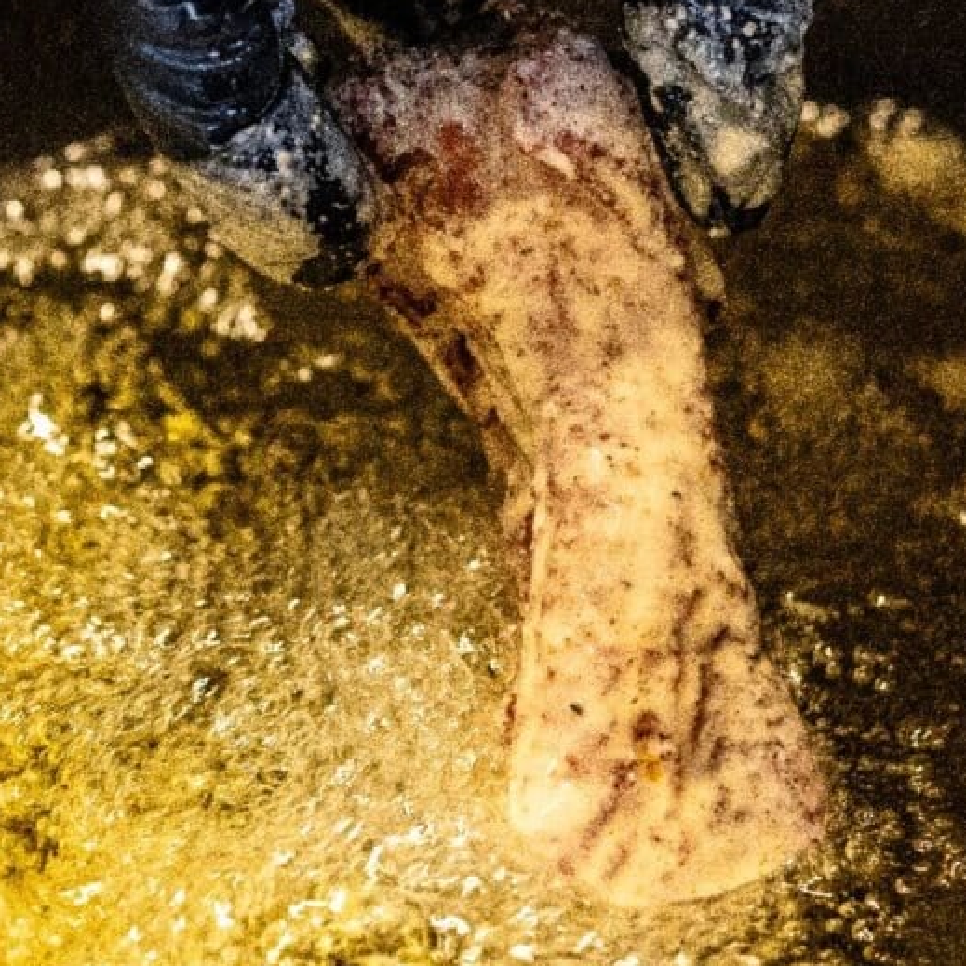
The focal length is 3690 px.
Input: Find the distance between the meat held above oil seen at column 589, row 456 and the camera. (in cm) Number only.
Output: 41.9
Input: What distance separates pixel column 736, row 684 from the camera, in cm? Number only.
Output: 42.5
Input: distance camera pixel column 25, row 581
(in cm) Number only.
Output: 48.1
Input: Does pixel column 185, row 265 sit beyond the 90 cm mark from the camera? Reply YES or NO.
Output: NO.
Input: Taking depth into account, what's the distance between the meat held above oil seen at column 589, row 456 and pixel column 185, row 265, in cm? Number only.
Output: 13.2
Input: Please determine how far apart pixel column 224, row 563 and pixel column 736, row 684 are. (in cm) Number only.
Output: 8.7
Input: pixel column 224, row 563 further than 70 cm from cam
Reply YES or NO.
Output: NO.
